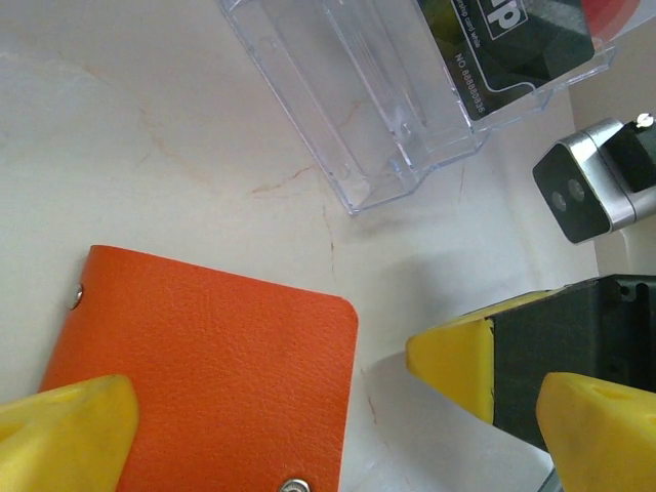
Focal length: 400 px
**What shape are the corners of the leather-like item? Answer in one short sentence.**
Its visible corners are rounded.

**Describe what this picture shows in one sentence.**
A gripper with yellow fingertips is over a pale, marked surface with an orange leather-like item with metal snaps, a clear plastic holder containing a dark card, and a small silver and black device off to the side.

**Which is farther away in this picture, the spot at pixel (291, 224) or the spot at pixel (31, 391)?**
spot at pixel (291, 224)

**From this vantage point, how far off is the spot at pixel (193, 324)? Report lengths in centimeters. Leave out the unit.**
10.2

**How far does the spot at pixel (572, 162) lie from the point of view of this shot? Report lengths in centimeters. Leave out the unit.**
15.5

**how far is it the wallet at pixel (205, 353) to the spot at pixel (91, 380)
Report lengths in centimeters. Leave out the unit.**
2.5

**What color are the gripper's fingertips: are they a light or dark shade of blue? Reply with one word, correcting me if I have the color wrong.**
Yellow

